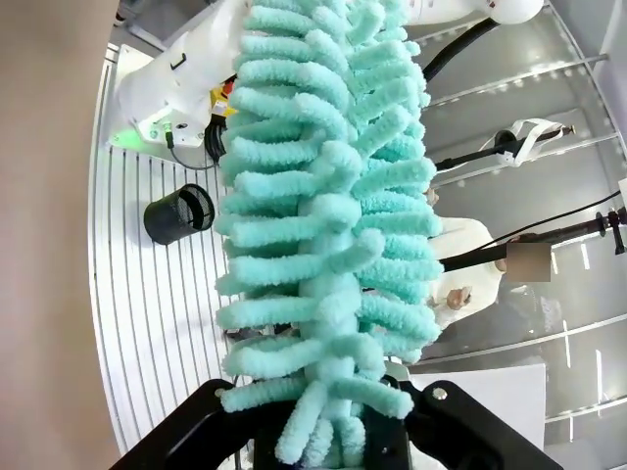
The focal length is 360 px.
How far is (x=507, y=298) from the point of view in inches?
79.54

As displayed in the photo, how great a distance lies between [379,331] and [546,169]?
232.5 cm

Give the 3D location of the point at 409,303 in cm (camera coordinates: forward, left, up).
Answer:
(11.5, -3.3, -2.1)

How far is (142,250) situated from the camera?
55.5 centimetres

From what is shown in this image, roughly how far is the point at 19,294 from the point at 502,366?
245.4 centimetres

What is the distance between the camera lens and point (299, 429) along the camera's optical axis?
0.291 ft

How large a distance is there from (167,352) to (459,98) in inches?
89.98

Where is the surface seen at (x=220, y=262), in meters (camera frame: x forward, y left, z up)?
(0.716, 0.191, -0.047)

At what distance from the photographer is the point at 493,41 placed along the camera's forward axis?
195.6cm

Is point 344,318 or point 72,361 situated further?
point 72,361

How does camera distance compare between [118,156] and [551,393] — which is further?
[551,393]

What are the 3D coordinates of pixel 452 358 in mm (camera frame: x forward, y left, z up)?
(2187, -938, -803)

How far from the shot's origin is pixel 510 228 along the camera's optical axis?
6.535 feet

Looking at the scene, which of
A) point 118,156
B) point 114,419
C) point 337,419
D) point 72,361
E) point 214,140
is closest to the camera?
point 337,419

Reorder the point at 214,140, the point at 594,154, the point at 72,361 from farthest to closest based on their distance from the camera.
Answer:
the point at 594,154, the point at 214,140, the point at 72,361

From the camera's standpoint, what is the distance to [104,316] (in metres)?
0.463

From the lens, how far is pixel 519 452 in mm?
70

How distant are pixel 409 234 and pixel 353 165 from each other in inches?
1.22

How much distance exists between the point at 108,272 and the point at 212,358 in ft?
0.845

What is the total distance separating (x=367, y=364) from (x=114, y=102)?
63.6 centimetres

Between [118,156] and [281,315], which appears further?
[118,156]

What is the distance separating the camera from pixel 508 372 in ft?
1.640

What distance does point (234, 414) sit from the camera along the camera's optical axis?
96 mm
